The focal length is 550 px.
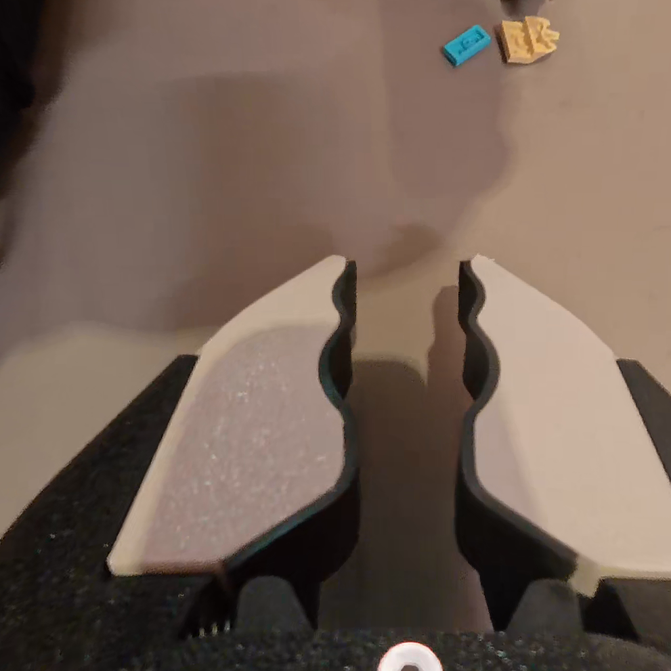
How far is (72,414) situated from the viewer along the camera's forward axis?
0.597 feet

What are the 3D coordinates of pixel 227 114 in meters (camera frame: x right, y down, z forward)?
(-0.037, -0.081, 0.200)

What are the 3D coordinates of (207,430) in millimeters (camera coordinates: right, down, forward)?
(-18, 13, 84)

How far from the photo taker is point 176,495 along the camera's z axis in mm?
75

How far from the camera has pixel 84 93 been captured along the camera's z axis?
0.696 feet

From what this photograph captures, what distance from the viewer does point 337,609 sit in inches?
6.11

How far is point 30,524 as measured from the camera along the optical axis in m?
0.073

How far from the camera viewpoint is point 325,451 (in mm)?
79

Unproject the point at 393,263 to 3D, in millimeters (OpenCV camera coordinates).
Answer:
(20, -24, 176)

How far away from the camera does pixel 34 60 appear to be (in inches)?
8.58

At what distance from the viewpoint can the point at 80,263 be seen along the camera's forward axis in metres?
0.195

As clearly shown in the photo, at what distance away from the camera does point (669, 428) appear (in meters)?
0.076
